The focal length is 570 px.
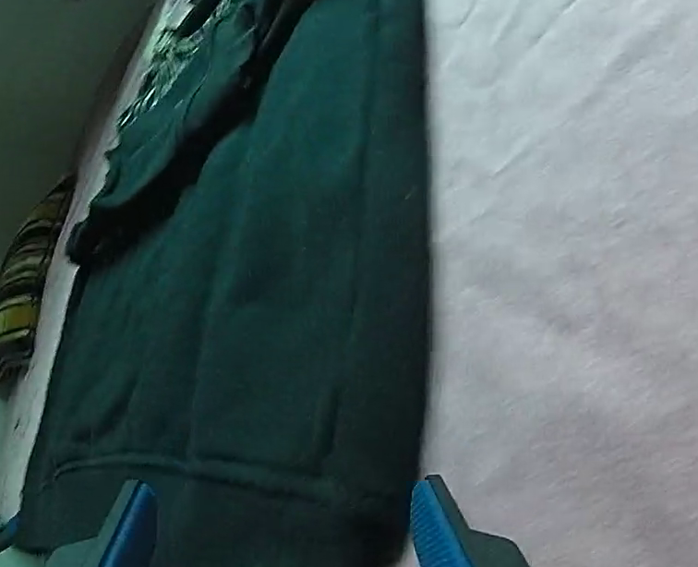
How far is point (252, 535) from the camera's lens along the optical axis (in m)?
0.168

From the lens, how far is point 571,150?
0.408 feet

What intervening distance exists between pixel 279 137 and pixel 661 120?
18.0cm

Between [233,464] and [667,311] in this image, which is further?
[233,464]

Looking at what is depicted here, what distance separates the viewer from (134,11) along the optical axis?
106.3cm

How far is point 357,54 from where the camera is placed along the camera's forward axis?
21.9 centimetres

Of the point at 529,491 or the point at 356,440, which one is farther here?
the point at 356,440

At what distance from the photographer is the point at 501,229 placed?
0.136 meters

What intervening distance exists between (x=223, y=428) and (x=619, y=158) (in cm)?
16.0

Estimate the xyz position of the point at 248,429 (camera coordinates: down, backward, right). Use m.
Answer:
(0.050, -0.188, -0.034)

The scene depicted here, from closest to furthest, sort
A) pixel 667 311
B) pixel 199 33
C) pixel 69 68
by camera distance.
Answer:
pixel 667 311 < pixel 199 33 < pixel 69 68

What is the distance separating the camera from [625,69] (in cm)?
11.6

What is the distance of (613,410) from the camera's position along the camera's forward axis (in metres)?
0.098

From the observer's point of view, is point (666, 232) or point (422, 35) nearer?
point (666, 232)

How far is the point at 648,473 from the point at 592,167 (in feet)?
0.216

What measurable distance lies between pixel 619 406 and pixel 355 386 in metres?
0.072

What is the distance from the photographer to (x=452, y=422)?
13.0cm

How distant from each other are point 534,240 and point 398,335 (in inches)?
1.73

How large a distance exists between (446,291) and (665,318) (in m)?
0.062

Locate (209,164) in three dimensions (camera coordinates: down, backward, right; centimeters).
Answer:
(-7.3, -33.6, -8.3)

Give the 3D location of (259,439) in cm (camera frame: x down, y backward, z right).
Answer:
(5.1, -18.2, -2.9)

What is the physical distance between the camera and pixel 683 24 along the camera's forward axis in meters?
0.103

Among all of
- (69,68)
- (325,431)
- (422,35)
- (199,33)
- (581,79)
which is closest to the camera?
(581,79)
